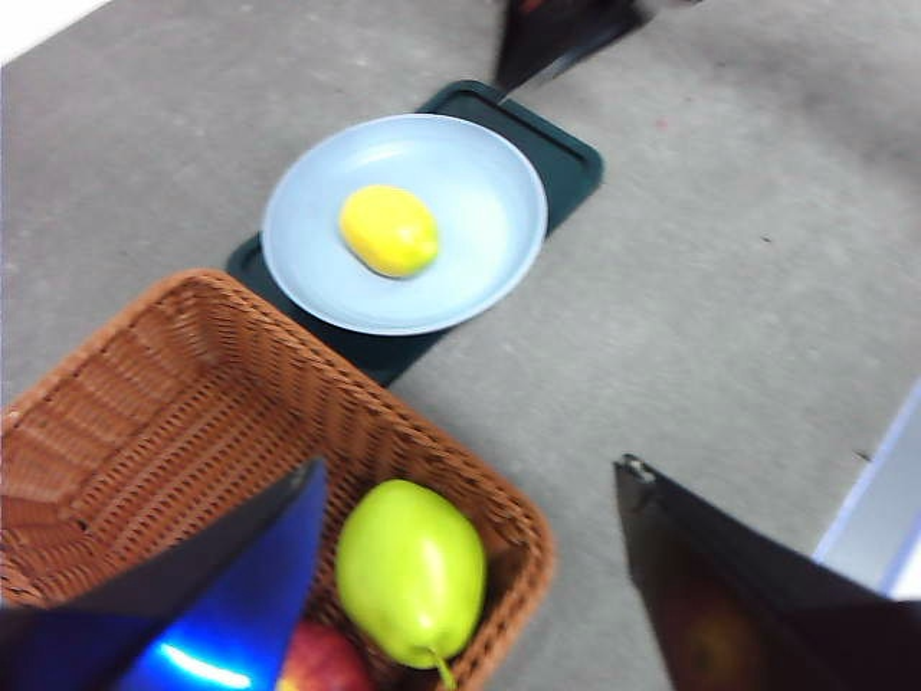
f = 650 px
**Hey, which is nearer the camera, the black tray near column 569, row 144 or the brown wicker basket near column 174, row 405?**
the brown wicker basket

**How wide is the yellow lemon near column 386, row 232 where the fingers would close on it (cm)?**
6.9 centimeters

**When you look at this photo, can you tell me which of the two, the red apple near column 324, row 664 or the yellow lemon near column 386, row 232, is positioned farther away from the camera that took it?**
the yellow lemon

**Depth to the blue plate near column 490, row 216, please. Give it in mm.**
488 millimeters

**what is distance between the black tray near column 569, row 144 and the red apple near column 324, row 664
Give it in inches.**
19.9 inches

